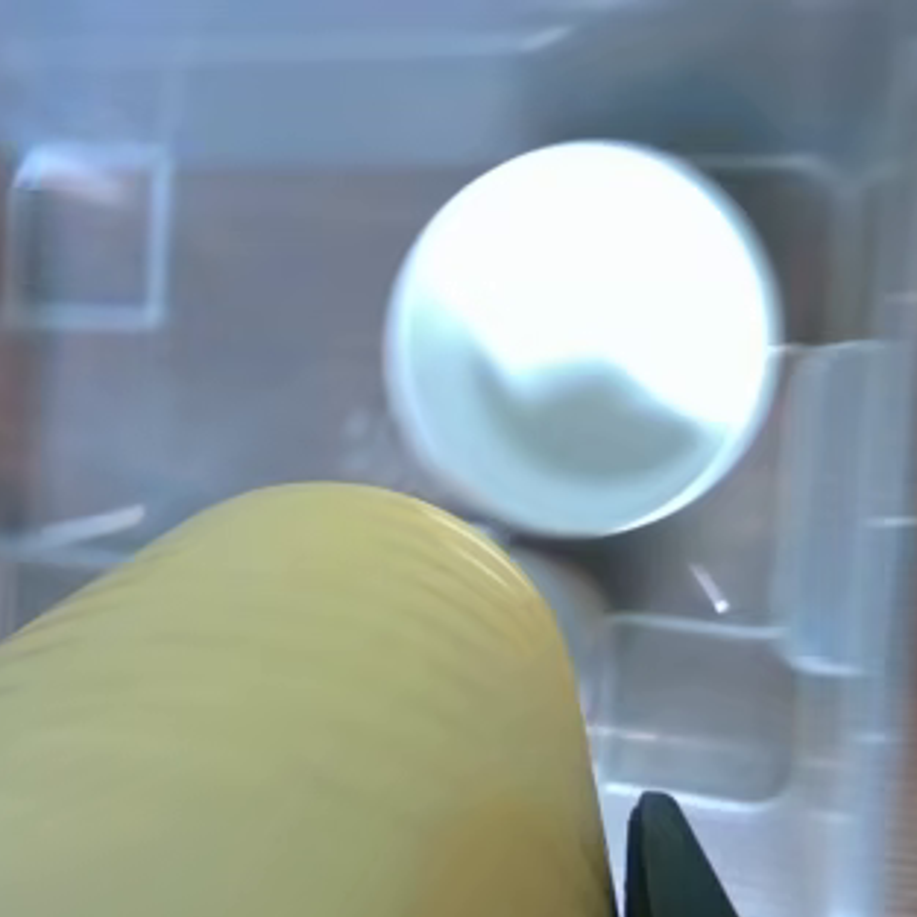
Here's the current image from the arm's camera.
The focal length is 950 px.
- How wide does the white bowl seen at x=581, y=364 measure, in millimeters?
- Around 121 mm across.
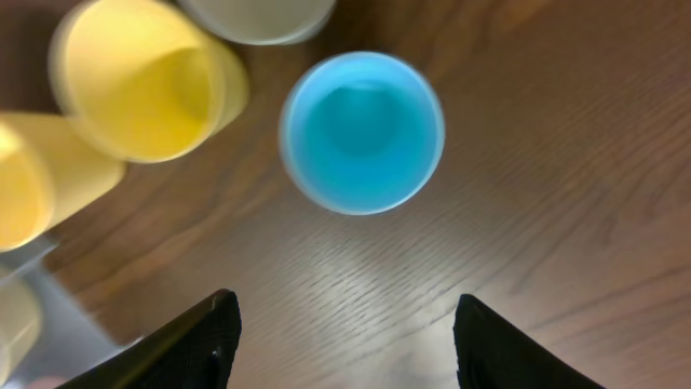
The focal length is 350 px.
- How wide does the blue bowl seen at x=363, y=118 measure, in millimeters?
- Around 78 mm across.
